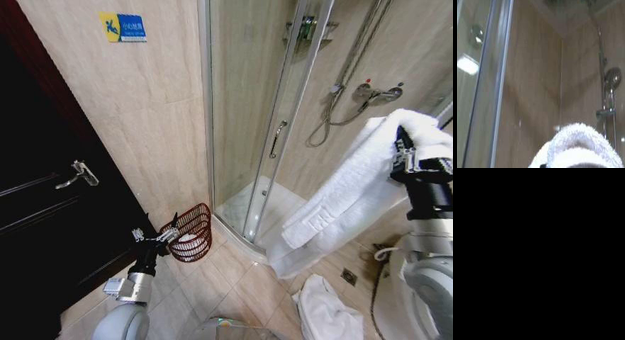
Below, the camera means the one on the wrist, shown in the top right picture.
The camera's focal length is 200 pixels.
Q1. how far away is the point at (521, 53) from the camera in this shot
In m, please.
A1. 1.292

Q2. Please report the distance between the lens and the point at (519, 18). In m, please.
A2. 1.333

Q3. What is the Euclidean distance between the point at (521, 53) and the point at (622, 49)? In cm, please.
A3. 62.4

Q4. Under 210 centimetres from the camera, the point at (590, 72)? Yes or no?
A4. Yes

